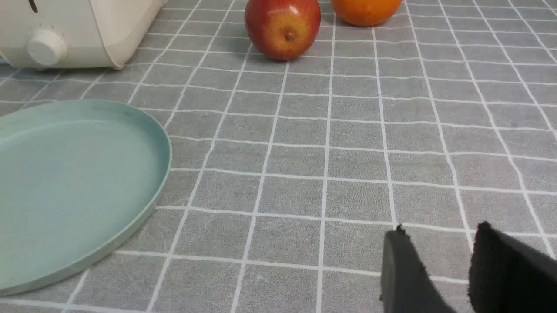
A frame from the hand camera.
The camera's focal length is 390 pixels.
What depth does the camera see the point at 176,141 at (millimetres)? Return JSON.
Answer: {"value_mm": 337}
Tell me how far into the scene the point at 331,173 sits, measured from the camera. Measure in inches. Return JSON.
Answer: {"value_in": 12.0}
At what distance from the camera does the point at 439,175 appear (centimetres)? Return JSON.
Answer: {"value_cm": 30.0}
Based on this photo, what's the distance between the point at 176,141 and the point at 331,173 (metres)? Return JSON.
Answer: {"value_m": 0.136}
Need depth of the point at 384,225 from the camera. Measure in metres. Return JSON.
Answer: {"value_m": 0.266}
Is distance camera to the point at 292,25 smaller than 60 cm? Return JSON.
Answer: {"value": true}
